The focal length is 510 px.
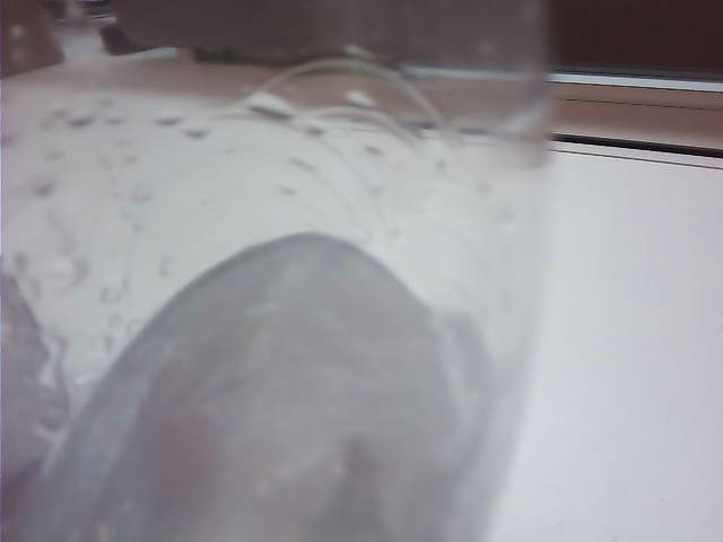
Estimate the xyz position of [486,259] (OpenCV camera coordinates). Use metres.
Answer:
(0.075, -0.006, 0.325)

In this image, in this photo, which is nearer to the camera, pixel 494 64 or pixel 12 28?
pixel 494 64

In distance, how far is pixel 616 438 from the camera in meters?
0.196

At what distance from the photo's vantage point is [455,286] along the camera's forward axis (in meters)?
0.311

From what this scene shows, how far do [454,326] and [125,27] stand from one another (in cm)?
68.5

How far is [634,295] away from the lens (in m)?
0.260

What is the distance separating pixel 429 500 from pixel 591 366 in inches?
3.58

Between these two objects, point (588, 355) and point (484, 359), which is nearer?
point (588, 355)

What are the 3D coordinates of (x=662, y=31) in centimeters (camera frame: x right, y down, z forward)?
(26.0, -21.0, 45.3)

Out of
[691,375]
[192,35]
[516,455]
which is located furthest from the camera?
[192,35]

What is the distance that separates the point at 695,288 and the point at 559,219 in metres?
0.086

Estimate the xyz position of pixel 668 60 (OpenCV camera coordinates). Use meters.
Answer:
(0.273, -0.191, 0.469)

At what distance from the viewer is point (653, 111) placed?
443mm

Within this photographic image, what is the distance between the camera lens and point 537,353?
9.17 inches

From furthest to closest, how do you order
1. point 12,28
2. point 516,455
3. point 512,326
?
point 12,28 > point 512,326 > point 516,455

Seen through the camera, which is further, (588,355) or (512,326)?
(512,326)

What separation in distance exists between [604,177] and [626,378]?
0.613ft

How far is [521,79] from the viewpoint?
1.715 feet

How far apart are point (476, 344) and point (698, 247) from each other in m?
0.138

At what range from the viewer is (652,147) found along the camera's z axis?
0.390 m

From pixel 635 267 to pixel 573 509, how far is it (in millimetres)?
151

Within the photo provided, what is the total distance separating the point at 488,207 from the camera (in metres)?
0.373

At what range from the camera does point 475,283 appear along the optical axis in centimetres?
31.0
